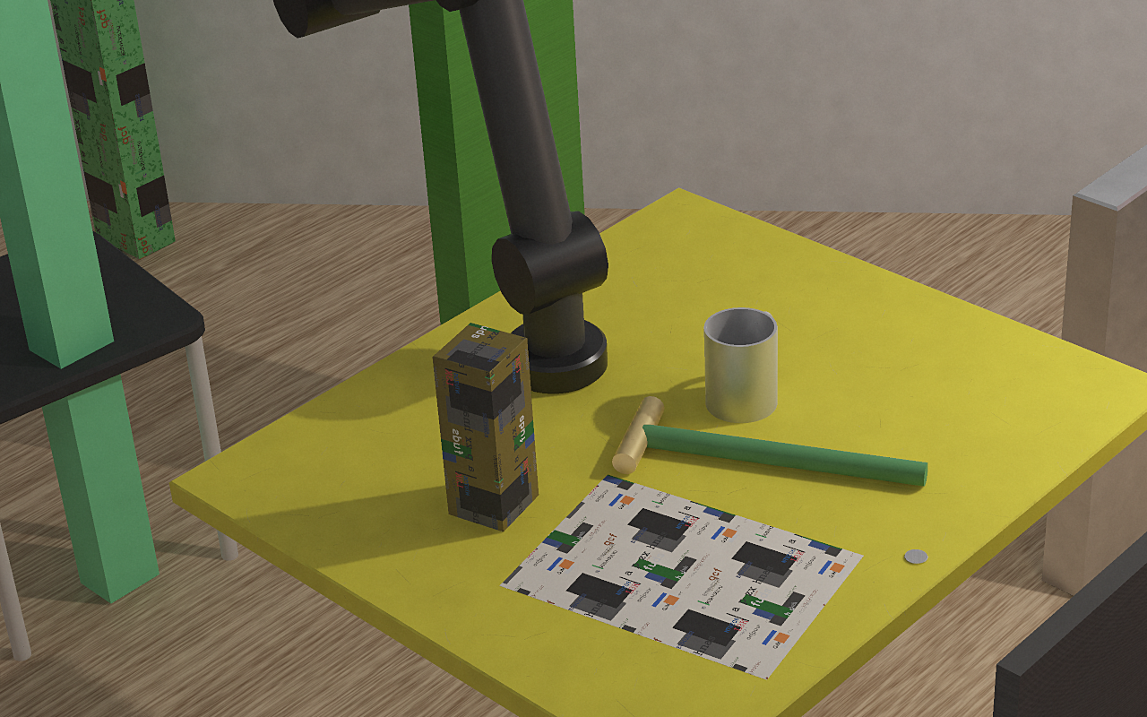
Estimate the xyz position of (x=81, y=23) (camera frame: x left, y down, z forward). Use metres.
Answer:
(0.948, -0.645, 4.293)

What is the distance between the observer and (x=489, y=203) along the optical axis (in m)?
3.452

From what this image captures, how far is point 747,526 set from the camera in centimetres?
226.6

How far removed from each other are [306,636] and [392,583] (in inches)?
52.69

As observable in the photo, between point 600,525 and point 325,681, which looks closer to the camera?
point 600,525

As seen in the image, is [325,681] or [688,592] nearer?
[688,592]

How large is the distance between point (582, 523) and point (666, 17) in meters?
2.257

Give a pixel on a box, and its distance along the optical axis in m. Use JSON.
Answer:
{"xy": [487, 426], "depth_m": 2.212}

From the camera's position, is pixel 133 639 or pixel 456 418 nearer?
pixel 456 418

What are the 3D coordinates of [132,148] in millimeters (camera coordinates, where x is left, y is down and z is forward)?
(877, -418, 4426)

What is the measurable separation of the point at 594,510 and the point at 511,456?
0.114 m

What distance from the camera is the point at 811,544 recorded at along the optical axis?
2237 millimetres

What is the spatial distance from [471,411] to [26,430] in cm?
204.1

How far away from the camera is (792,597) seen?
2169 millimetres

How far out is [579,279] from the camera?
2.433 meters

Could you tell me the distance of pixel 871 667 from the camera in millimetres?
3389

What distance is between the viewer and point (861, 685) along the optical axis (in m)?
3.357

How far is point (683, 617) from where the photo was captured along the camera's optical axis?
7.061ft
